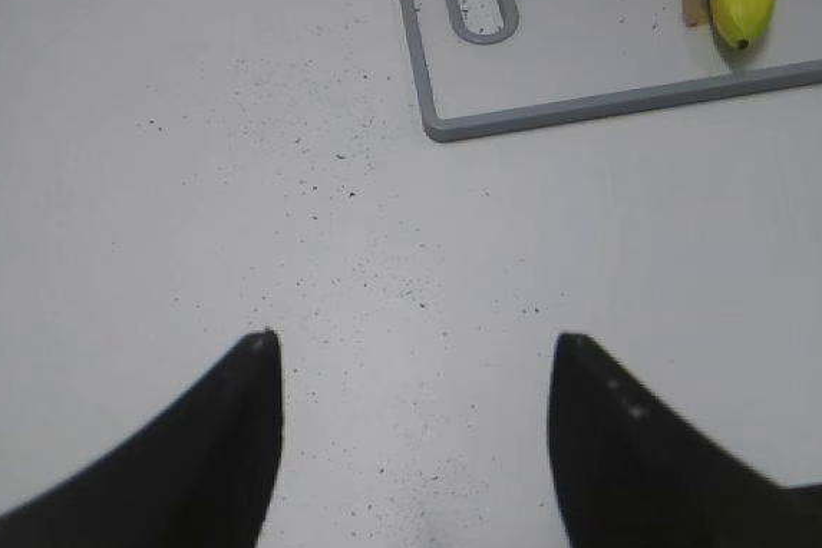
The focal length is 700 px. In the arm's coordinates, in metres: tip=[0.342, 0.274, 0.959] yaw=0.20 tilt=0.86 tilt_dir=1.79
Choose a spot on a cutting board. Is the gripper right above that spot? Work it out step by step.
Cutting board: pixel (601, 32)
Going straight down, the gripper lands at: (417, 509)
Gap right in the image ≈ 0.106 m
Gap up in the image ≈ 0.255 m
Image right, in the arm's axes = (cos(yaw), sin(yaw)) = (cos(0.20), sin(0.20)) = (0.980, 0.199)
Image up, in the arm's axes = (-sin(yaw), cos(yaw)) = (-0.199, 0.980)
Move = gap right × image right + gap up × image up = 0.106 × (0.980, 0.199) + 0.255 × (-0.199, 0.980) = (0.053, 0.271) m
New position = tip + move = (0.342, 0.274) + (0.053, 0.271) = (0.395, 0.545) m
Distance to move = √(0.053² + 0.271²) = 0.276 m
Lined up (within 0.02 m)? 0.276 ≥ 0.02, so no
